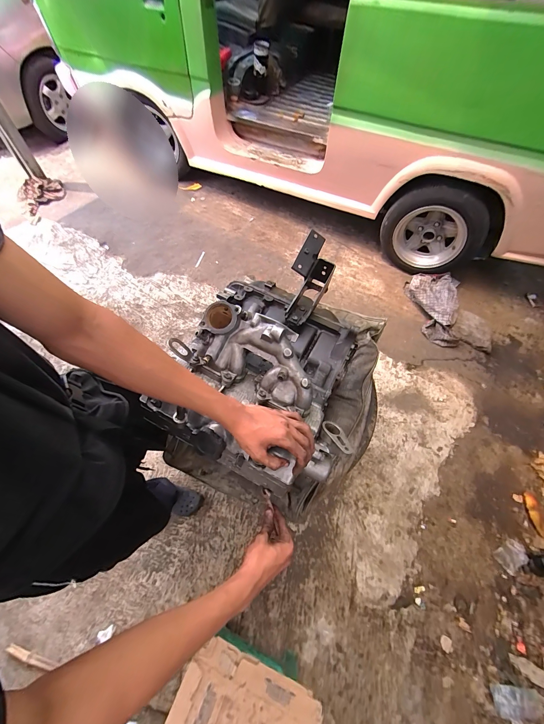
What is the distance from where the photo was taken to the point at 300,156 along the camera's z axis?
1610 millimetres

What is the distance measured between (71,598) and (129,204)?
82.21 inches

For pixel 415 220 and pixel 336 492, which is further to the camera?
pixel 415 220

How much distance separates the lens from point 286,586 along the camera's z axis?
3.391ft

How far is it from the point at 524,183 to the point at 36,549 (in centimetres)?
179.9

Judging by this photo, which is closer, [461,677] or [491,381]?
[461,677]

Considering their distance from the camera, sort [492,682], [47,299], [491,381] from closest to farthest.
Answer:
[47,299] < [492,682] < [491,381]

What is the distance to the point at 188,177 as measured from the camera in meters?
1.948

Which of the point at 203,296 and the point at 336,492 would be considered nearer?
the point at 336,492

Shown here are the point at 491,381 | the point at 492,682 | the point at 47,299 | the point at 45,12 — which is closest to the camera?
the point at 47,299

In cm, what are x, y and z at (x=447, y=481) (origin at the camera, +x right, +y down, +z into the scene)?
(72.8, 49.5, 116.6)

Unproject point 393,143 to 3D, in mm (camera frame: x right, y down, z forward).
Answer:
(544, -980, 1257)

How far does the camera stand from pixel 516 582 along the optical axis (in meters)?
1.003

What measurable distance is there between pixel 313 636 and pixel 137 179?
256.6 centimetres

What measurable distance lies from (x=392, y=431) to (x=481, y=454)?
0.382 metres

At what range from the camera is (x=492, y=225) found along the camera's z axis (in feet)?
4.553

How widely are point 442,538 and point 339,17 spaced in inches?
107.37

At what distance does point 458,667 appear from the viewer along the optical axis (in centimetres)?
90.6

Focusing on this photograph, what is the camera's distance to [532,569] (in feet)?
3.305

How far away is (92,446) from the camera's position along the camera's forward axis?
37.3cm

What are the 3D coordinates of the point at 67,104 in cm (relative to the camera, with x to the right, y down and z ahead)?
(-132.6, -167.3, 182.3)

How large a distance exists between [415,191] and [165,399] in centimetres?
154.9

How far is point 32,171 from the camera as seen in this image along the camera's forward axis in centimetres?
180.9
